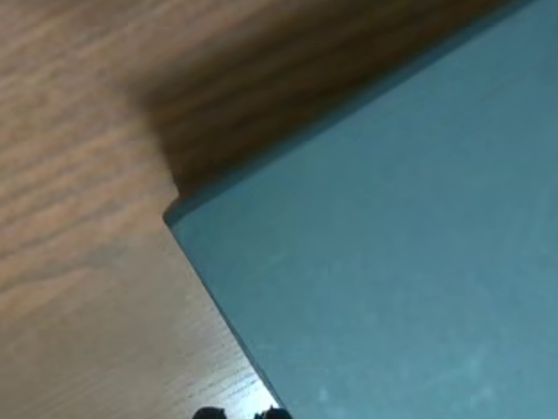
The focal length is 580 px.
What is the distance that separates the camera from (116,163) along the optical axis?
0.891ft

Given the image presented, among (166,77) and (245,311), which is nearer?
(245,311)

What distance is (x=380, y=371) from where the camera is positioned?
0.208 metres

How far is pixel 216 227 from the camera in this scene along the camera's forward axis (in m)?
0.196

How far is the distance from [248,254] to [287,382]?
0.160ft

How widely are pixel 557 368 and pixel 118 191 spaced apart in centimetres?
19.9

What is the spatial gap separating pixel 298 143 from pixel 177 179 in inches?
3.76

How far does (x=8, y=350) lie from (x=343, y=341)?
0.571 feet

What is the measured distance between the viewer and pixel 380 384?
208mm

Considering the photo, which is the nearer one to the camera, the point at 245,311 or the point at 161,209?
the point at 245,311

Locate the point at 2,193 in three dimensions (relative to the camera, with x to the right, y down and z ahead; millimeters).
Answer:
(-131, -8, 268)

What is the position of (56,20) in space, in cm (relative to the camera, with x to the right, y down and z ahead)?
(-10.2, -8.6, 26.2)

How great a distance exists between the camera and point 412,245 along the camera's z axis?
0.204m

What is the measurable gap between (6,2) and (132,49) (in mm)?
60

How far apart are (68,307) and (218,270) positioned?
11.7 centimetres

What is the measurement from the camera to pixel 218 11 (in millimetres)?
268

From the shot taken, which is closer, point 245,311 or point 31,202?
point 245,311

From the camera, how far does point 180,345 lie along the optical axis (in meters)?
0.285

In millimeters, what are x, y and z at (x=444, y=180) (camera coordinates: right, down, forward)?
(56, -10, 202)

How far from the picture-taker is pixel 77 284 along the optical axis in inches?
10.87

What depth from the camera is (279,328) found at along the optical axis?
0.202 metres
